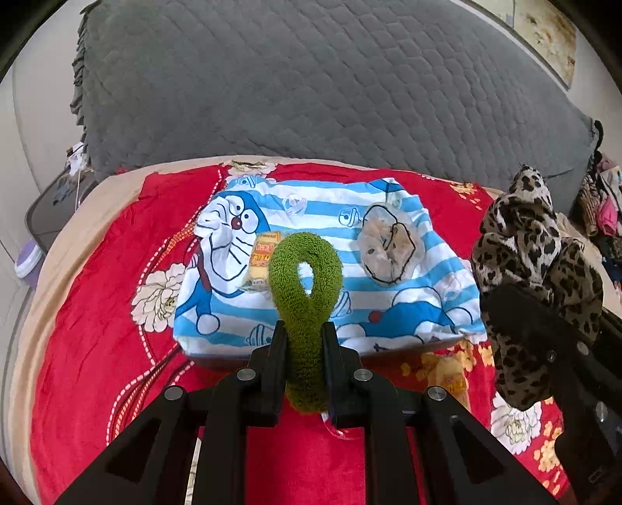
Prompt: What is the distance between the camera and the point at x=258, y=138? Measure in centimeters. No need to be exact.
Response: approx. 50 cm

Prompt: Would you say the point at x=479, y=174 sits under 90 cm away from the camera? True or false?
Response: true

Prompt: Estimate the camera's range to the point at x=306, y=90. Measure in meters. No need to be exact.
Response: approx. 0.43 m

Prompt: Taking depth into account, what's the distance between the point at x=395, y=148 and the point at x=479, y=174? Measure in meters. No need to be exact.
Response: approx. 0.32 m

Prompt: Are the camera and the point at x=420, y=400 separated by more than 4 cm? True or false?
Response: true

